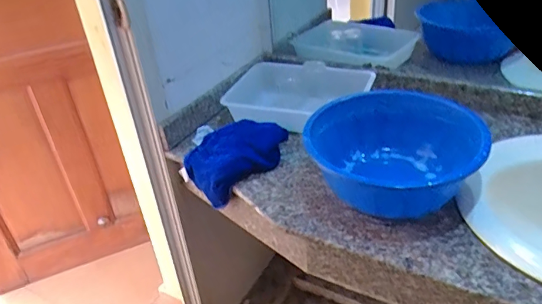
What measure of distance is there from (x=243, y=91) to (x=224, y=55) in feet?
0.414

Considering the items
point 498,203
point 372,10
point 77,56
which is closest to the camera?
point 498,203

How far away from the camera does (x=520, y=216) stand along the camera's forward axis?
0.889 m

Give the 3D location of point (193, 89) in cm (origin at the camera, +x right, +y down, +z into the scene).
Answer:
(-18.1, -14.6, 106.5)

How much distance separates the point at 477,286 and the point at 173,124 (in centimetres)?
65.7

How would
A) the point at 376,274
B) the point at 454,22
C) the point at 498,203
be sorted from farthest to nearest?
the point at 454,22, the point at 498,203, the point at 376,274

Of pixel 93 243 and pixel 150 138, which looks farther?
pixel 93 243

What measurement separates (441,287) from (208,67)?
0.714 metres

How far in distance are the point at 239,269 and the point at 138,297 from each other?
36.1cm

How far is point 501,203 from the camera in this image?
35.19 inches

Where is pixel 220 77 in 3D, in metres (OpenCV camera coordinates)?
(-0.125, -0.185, 1.137)

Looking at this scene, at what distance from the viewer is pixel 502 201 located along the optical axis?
89.3cm

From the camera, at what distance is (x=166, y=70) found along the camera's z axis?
100.0cm

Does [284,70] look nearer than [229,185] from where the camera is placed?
No

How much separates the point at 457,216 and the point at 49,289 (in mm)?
1310

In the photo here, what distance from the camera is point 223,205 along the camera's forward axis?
0.933 m

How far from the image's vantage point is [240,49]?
1215 mm

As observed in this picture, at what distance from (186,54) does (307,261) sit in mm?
548

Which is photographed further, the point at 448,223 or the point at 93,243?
the point at 93,243

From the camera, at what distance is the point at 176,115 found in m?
0.989

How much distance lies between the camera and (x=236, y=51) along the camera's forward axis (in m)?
1.199

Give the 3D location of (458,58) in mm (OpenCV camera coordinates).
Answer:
(527, -262, 1284)

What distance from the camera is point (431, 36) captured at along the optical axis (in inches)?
51.44
